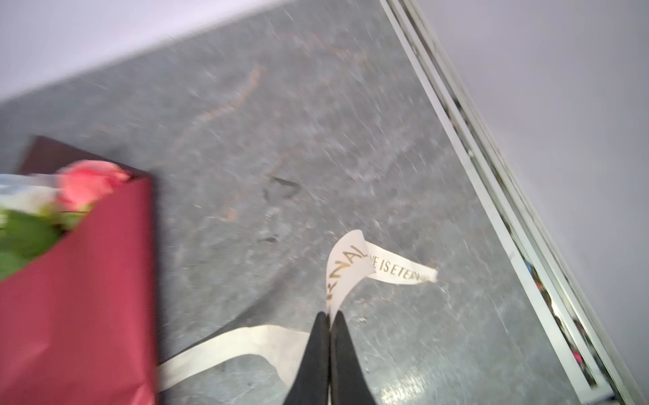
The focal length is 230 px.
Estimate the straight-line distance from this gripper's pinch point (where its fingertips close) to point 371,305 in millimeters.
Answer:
191

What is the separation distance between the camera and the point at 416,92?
0.326 meters

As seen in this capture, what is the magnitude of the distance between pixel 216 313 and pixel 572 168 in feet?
1.399

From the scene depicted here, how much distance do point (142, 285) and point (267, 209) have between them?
0.519ft

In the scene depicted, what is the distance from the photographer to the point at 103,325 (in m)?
0.242

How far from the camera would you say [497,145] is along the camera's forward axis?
1.073 ft

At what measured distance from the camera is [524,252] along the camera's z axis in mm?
288

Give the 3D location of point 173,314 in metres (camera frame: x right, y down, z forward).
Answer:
(-0.187, 0.137, 0.276)

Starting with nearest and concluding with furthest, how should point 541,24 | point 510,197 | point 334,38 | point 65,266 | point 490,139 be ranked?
point 541,24
point 65,266
point 510,197
point 490,139
point 334,38

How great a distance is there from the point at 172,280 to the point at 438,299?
1.062ft

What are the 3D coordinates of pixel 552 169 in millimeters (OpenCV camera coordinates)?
(259, -27, 263)

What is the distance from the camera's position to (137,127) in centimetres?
34.1

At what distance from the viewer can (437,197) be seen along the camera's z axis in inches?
11.35

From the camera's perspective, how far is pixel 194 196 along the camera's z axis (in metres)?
0.310

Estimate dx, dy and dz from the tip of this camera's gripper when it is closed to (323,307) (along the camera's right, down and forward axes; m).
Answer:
(-0.004, 0.074, 0.173)

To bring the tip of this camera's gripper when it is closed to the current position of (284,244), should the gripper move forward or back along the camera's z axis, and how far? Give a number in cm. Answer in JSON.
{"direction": "forward", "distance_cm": 19.2}

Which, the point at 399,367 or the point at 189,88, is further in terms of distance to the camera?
the point at 189,88

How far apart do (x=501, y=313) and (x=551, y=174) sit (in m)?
0.161

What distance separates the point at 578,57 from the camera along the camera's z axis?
8.23 inches

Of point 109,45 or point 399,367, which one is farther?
point 109,45

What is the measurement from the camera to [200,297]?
0.914 feet

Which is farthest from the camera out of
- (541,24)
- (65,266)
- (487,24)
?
(487,24)

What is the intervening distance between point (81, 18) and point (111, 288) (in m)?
0.378

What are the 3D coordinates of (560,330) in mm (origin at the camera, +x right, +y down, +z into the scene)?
(261, 144, 255)

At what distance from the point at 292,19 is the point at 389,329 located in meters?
0.446

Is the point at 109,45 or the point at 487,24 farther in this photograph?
the point at 109,45

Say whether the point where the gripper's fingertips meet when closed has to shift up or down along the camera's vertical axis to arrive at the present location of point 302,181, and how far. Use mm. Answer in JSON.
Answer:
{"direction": "up", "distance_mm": 67}
